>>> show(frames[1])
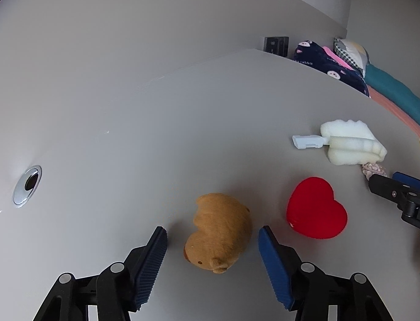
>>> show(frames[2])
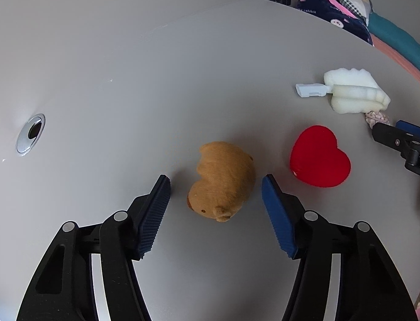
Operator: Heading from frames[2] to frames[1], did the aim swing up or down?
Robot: up
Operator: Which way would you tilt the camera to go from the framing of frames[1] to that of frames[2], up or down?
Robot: down
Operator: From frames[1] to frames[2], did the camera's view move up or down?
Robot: down
